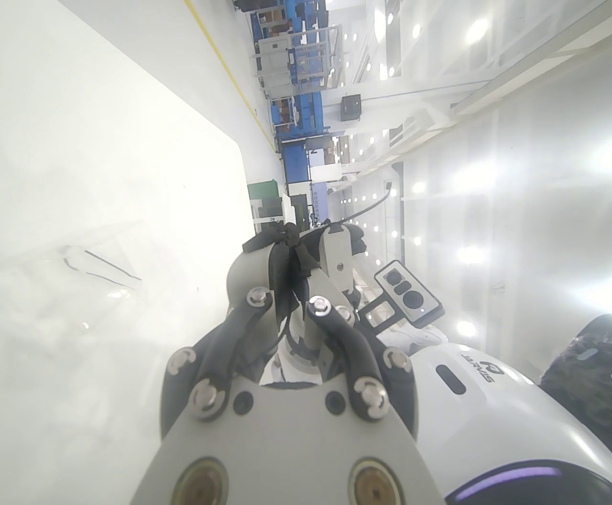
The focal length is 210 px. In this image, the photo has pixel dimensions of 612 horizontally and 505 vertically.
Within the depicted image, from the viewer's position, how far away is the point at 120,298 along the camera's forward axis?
262 mm

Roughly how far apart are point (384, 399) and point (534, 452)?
0.454 meters

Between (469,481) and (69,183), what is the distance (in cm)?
62.0

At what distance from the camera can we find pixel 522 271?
3386mm

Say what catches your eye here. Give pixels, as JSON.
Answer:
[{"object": "clear bag", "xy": [102, 268]}]

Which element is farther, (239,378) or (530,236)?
(530,236)

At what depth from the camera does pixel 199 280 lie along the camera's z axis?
0.444 meters

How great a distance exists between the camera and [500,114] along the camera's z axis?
3477 millimetres

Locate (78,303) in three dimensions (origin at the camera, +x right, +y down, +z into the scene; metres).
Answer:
(-0.218, 0.053, 0.216)

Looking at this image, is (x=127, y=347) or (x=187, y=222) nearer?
(x=127, y=347)

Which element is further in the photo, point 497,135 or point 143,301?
point 497,135

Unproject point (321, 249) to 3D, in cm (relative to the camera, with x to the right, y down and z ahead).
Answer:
(1.9, -0.1, 15.2)

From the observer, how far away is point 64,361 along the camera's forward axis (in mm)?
199

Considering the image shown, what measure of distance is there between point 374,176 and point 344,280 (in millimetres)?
6889

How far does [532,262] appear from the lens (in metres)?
3.269

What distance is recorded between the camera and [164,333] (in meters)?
0.328

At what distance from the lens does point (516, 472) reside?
28.7cm

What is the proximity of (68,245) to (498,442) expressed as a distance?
601 mm
